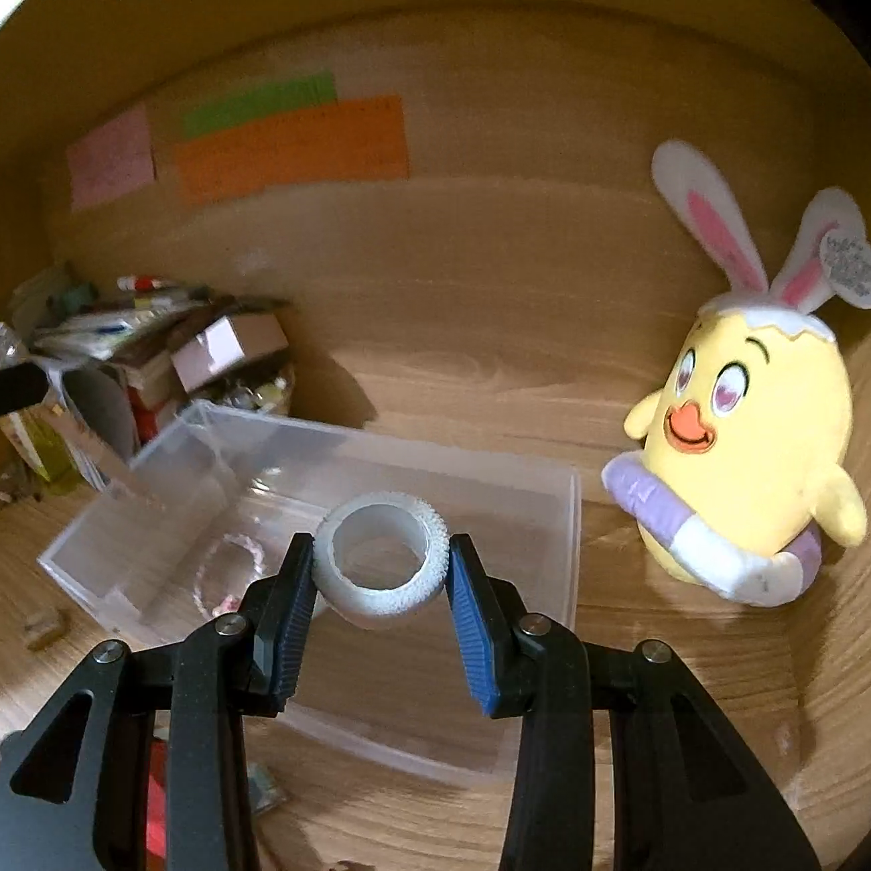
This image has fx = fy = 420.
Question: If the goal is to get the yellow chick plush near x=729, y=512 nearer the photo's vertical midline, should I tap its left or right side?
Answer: right

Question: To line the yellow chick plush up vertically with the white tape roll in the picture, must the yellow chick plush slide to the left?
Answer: yes

